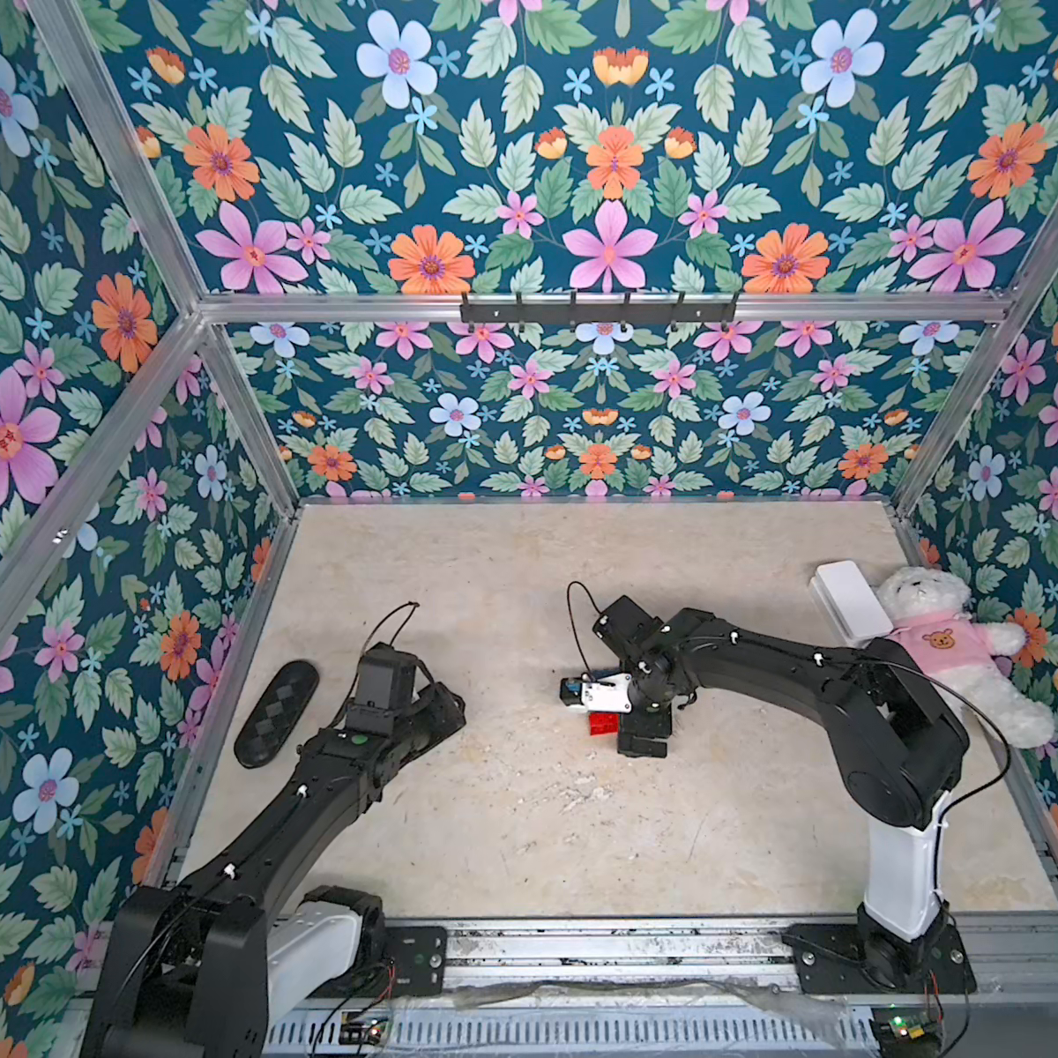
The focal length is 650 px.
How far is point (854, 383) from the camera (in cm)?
107.1
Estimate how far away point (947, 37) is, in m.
0.713
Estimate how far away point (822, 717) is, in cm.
52.1
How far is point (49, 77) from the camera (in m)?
0.707
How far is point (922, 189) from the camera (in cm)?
83.5
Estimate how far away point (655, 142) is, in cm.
78.7
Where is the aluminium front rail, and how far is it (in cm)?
(535, 968), 76.1 cm
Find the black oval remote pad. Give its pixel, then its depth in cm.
(291, 692), 94.2 cm
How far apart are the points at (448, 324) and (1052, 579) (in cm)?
95.0
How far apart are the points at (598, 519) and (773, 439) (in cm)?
34.7
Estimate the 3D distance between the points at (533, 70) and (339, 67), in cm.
22.1
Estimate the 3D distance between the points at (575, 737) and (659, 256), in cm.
69.0
